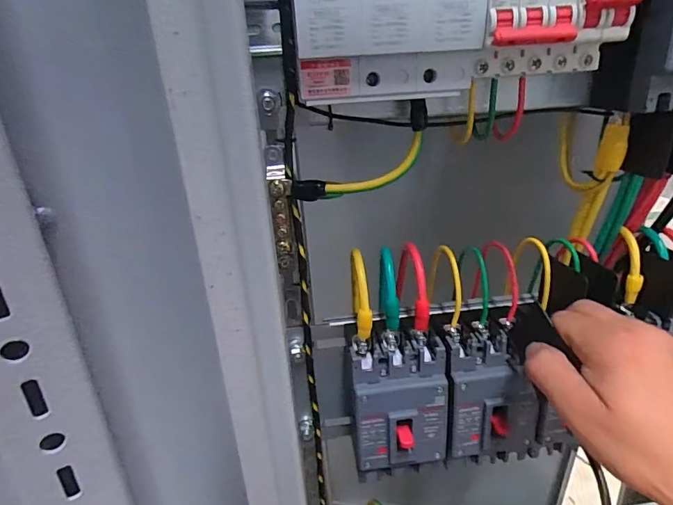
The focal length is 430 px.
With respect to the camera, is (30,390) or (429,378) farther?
(429,378)

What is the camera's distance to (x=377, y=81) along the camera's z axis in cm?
27.5

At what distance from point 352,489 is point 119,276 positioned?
97.1 centimetres

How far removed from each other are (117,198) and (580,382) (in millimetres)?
267

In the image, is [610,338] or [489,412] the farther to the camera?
[489,412]

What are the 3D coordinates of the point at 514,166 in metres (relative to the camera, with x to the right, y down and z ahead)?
(0.215, -0.104, 0.519)

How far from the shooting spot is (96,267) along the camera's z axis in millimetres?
116

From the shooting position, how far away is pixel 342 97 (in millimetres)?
270

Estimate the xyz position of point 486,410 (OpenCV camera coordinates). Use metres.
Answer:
(0.122, 0.129, 0.350)

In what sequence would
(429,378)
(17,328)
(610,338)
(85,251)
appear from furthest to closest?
(429,378) > (610,338) > (85,251) > (17,328)

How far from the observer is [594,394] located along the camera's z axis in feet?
0.83

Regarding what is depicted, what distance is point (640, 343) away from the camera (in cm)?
25.4

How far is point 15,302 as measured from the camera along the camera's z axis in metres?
0.09

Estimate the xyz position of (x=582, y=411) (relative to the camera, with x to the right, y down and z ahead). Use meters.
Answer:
(0.144, 0.093, 0.252)

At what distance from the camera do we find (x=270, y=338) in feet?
0.45

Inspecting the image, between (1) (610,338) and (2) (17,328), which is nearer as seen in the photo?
(2) (17,328)

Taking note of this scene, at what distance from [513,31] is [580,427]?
233 mm

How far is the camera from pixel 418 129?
314 millimetres

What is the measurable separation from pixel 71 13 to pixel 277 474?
15.1 cm

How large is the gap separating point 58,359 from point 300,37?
0.21 m

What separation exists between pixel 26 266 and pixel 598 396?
0.925 ft

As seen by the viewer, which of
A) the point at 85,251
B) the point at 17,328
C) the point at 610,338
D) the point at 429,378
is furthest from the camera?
the point at 429,378

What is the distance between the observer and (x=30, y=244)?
9.7 cm
